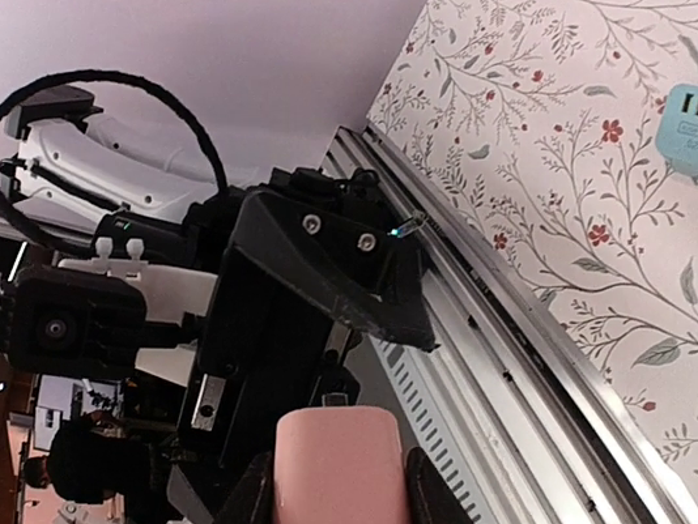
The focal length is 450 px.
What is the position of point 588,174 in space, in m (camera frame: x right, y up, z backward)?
(0.176, 0.062, -0.291)

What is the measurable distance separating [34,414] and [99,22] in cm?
331.6

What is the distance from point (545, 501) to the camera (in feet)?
0.874

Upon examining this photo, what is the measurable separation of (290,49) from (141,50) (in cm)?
19.8

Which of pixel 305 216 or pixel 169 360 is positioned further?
pixel 169 360

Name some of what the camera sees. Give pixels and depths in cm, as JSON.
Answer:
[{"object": "plug", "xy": [337, 485], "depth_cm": 7.5}]

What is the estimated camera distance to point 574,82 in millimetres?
309

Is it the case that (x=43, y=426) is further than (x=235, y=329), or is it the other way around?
(x=43, y=426)

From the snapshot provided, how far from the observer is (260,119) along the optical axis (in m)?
0.598

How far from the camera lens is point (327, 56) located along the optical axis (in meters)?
0.567

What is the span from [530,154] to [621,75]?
0.337 feet

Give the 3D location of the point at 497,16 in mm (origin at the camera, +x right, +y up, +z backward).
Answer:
(156, 251, -396)

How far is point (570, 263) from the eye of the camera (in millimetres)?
294

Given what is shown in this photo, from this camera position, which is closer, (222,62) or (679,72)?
(679,72)

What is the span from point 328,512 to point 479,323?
1.018 feet

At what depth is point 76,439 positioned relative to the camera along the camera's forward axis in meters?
2.116

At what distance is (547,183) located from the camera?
32.4 cm

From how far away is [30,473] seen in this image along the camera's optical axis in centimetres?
190.9
